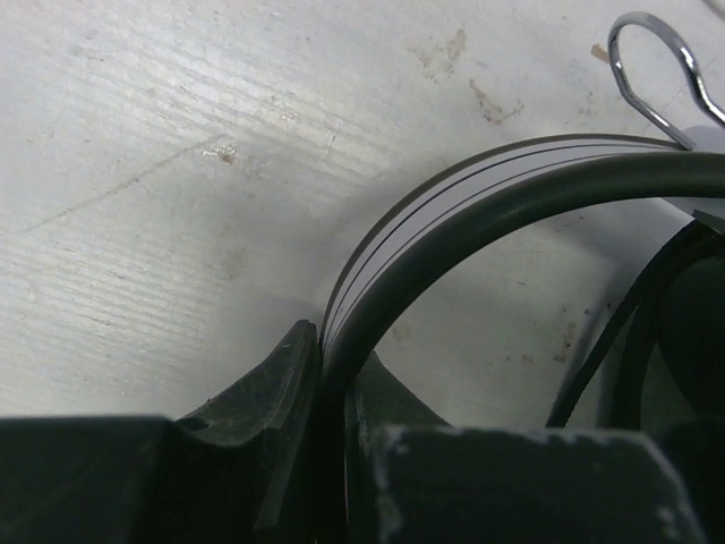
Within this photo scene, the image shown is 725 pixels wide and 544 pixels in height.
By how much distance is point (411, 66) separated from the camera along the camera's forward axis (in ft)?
0.48

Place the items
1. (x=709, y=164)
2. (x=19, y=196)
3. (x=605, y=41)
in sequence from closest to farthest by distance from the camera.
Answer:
(x=709, y=164), (x=19, y=196), (x=605, y=41)

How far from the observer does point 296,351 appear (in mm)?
112

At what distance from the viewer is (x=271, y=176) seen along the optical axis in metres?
0.15

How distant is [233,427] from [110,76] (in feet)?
0.36

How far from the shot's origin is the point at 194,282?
0.15 metres

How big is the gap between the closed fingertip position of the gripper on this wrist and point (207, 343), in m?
0.04

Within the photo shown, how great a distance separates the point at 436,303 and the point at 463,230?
8.0cm

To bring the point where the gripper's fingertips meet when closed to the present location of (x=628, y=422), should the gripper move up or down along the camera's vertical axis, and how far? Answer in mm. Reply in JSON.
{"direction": "down", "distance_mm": 34}

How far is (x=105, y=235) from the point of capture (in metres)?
0.14

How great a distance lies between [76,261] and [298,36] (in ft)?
0.30

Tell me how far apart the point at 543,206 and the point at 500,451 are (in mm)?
60

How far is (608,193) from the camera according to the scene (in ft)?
0.28

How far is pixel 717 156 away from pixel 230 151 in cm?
11.6

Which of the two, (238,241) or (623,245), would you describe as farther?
(623,245)

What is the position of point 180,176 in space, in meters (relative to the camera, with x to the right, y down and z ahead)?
(-0.053, -0.028, 0.141)

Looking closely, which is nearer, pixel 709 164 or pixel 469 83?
pixel 709 164

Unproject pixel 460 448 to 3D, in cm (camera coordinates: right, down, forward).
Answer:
(0.7, 1.2, 3.3)

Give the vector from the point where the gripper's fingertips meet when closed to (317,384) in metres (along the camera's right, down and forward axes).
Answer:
(0.000, 0.004, -0.052)

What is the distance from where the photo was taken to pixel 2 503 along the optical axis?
0.099 feet

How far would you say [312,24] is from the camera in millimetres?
140

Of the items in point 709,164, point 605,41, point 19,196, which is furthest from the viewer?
point 605,41

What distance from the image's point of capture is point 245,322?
0.15 m

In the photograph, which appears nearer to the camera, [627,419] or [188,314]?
[188,314]

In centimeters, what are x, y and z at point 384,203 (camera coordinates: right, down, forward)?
(0.7, -2.1, 15.4)

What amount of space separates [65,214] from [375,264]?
9.4 cm

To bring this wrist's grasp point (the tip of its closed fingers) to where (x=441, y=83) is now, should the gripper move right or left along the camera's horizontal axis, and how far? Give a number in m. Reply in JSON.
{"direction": "right", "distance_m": 0.033}
